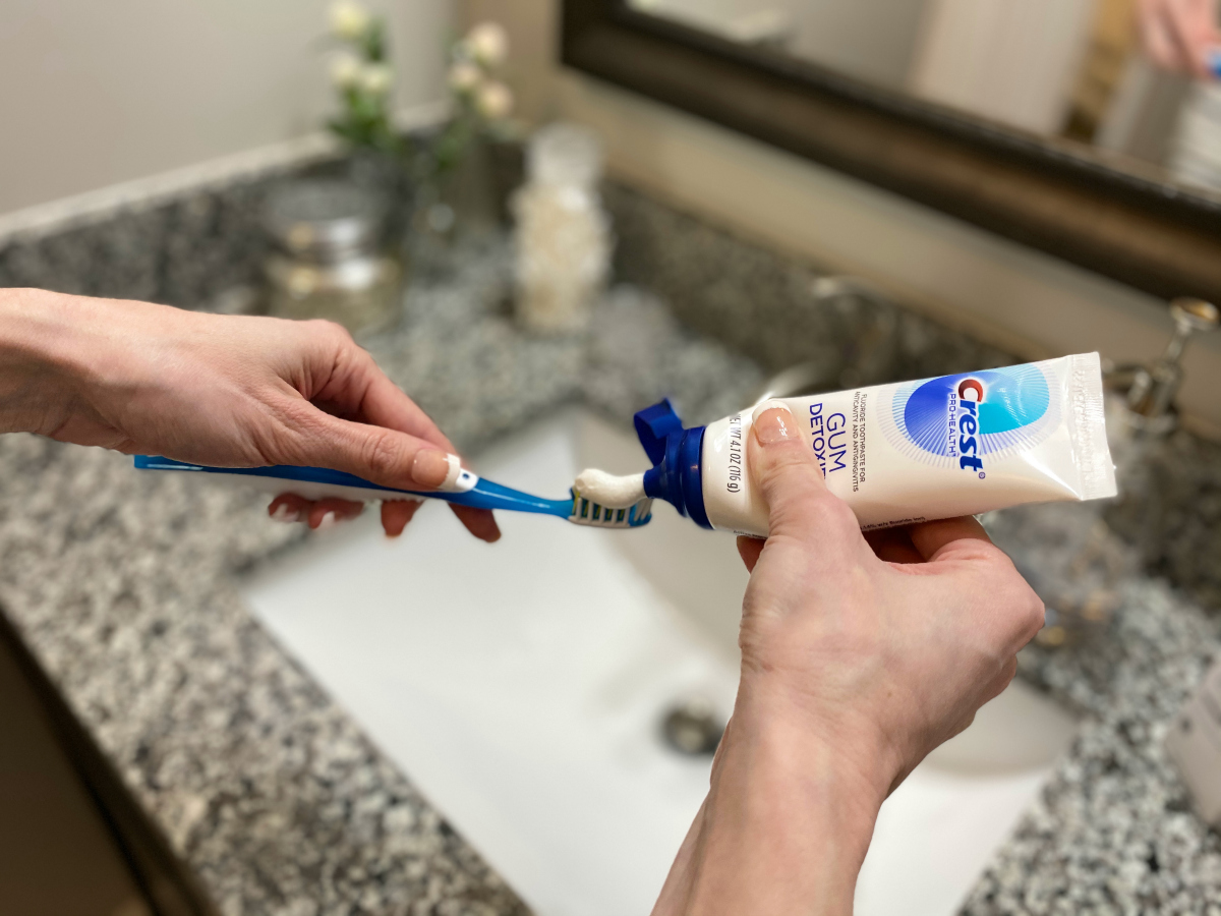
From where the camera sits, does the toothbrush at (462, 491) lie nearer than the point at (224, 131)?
yes
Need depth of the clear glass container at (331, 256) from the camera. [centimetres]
The depth is 64.9 cm.
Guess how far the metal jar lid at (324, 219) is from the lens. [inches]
Somewhere near 25.3 in.
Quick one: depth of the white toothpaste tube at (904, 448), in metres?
0.383 m, roughly.
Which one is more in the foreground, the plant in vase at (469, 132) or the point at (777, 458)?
Pretty sure it's the point at (777, 458).
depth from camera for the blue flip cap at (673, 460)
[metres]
Depth: 0.404 m.
